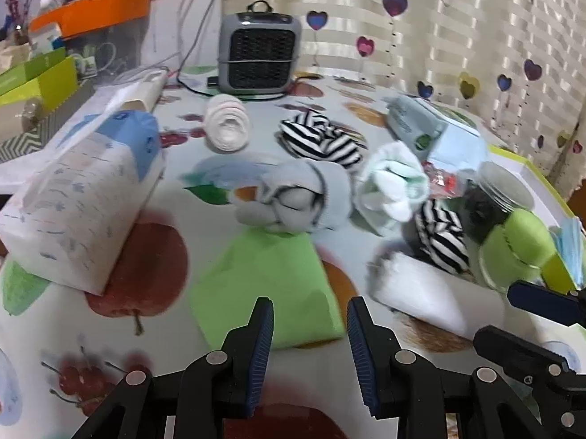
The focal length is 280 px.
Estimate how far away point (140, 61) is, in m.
0.500
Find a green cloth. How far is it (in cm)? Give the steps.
Location: (277, 266)
Edges: (189, 301), (326, 277)
Apparent span = √((326 − 189)² + (301 − 277)²) = 139 px
Physical span ≈ 8.6 cm
Depth = focal length × physical span / apparent span = 280 × 8.6 / 139 = 17.3 cm
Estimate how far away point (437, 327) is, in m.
0.162
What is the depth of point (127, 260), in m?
0.162
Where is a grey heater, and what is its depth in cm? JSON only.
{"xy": [260, 45], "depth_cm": 31.2}
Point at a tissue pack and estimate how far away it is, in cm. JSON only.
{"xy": [72, 230], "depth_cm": 10.8}
